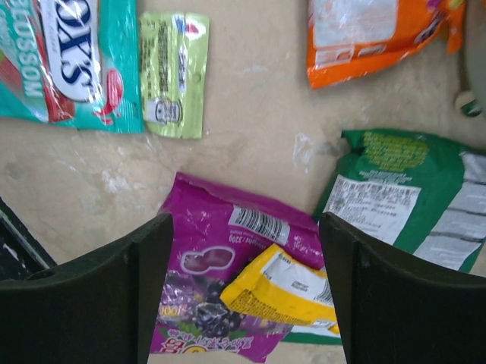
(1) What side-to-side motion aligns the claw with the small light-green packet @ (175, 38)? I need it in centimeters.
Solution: 5.2 centimeters to the left.
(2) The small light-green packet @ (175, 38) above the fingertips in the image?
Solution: Yes.
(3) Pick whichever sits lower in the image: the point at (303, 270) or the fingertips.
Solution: The point at (303, 270).
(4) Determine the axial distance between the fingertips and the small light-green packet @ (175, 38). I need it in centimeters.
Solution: 13.7 centimeters.
